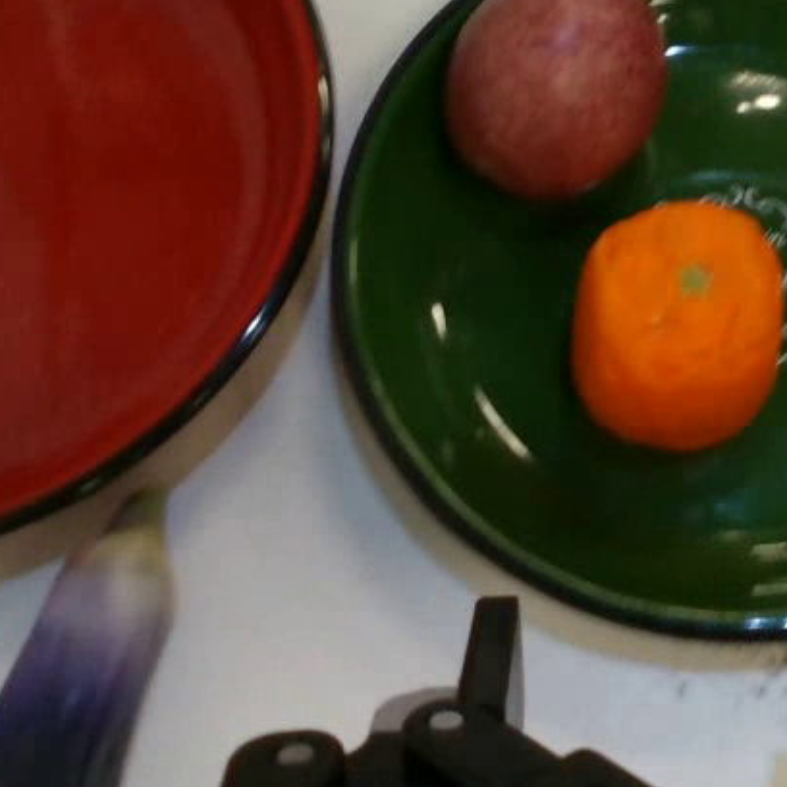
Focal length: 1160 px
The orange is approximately 5.5 cm in width.
